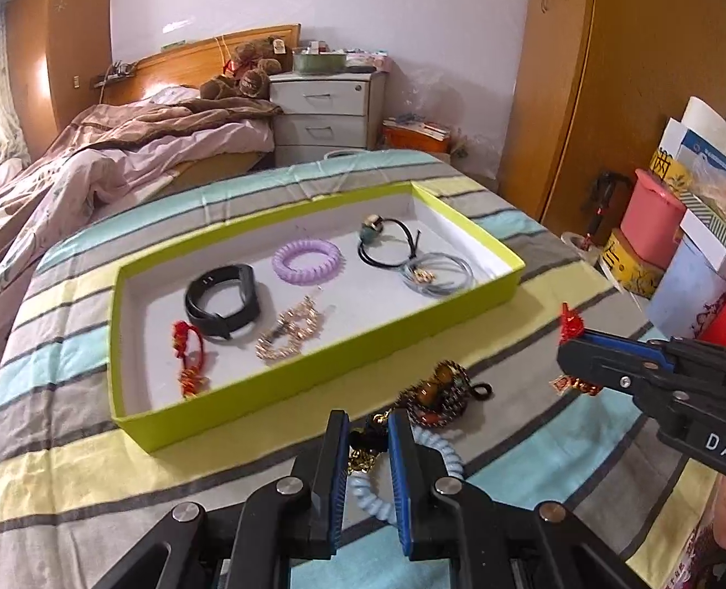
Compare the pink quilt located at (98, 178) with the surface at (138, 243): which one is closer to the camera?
the surface at (138, 243)
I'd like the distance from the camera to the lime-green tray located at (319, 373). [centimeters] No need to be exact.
18cm
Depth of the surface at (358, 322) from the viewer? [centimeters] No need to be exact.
22cm
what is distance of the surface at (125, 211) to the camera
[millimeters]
352mm
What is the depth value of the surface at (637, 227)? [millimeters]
703mm
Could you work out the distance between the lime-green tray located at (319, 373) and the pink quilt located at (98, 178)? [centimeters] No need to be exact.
78cm
